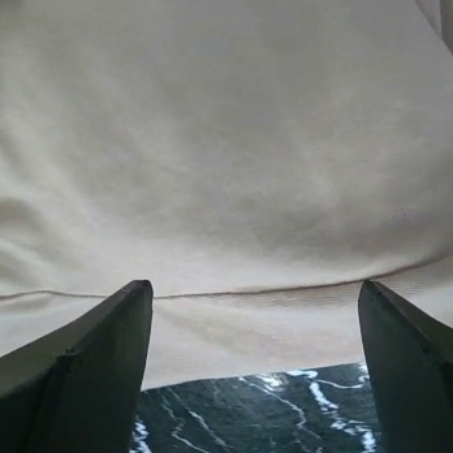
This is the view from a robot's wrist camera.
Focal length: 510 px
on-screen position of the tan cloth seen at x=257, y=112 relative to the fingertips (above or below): above
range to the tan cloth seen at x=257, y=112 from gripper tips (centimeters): 5.5
